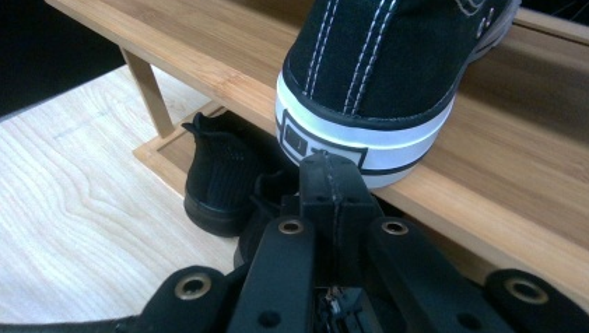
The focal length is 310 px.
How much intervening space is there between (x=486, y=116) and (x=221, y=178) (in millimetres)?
188

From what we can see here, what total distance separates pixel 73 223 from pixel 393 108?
0.341 m

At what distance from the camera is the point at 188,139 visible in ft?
1.269

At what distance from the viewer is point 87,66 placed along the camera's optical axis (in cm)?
50.2

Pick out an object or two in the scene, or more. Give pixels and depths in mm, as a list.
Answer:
- black-and-white canvas sneaker (389,76): 110 mm

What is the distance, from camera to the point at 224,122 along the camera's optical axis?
0.795 ft

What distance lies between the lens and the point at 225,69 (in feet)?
0.559

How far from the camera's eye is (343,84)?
115 millimetres

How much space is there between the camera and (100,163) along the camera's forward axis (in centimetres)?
36.3

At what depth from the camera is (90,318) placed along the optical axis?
25.8 centimetres

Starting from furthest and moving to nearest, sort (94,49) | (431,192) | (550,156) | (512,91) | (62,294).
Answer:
(94,49), (62,294), (512,91), (550,156), (431,192)

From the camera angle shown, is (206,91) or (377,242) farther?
(206,91)

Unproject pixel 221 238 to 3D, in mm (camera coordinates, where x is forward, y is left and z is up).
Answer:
(308, 74, -73)

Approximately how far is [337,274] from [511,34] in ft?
0.770

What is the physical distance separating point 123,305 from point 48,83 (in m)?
0.421

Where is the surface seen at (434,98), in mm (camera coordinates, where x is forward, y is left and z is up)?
(117, -54, 26)

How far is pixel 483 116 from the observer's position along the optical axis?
6.32 inches

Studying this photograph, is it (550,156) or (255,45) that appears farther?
(255,45)
